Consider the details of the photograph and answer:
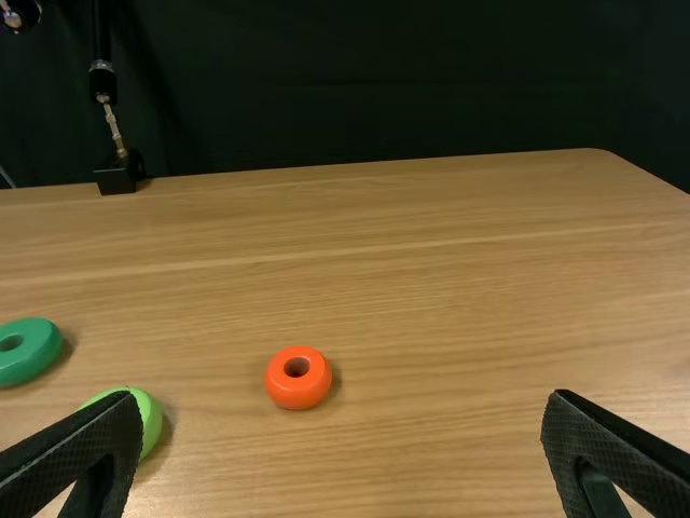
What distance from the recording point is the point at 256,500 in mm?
221

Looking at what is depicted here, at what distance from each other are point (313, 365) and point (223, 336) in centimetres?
9.2

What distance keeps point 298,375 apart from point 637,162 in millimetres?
766

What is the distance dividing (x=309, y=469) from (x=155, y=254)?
0.29 m

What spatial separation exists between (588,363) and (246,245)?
31.9 cm

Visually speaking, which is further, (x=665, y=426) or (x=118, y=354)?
(x=118, y=354)

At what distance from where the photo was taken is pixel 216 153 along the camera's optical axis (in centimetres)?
67.1

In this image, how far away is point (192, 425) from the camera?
0.26 metres

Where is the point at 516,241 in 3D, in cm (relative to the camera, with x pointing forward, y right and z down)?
(42.8, 18.3, -2.0)

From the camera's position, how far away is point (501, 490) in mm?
222

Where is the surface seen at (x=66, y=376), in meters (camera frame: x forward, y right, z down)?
(0.298, -0.195, 0.083)

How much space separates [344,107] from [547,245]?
0.38 meters

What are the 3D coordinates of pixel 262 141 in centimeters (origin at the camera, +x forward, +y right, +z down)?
(66.6, -12.0, -18.9)

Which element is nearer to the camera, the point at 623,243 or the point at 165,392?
the point at 165,392

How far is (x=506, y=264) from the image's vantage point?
0.39m

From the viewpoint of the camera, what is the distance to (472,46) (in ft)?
2.02

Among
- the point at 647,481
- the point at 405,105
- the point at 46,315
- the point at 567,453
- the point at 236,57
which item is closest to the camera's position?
the point at 647,481

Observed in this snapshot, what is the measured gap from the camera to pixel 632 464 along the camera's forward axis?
0.215 feet

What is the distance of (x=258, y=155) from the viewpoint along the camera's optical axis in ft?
2.22

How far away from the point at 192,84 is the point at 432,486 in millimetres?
607

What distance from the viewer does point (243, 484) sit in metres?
0.23

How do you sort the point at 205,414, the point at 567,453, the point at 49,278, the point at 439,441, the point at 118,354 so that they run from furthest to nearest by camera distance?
the point at 49,278, the point at 118,354, the point at 205,414, the point at 439,441, the point at 567,453
